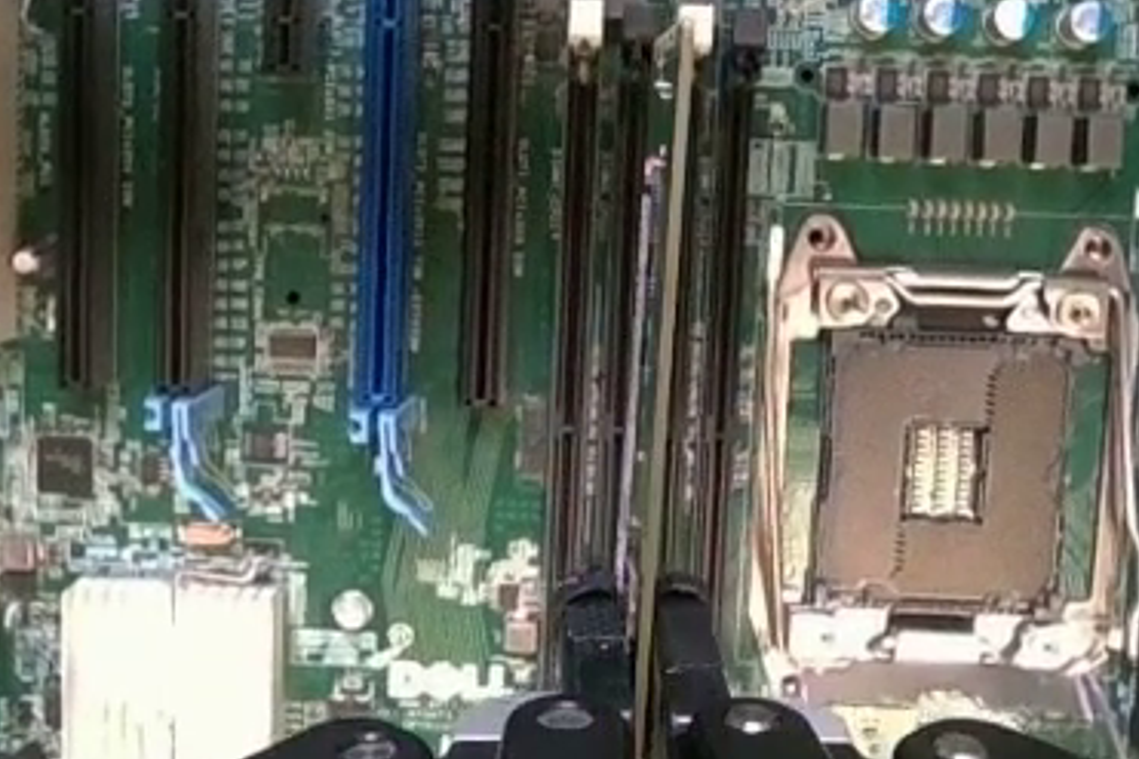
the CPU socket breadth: 7.6 centimeters
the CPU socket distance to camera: 24.7 centimeters
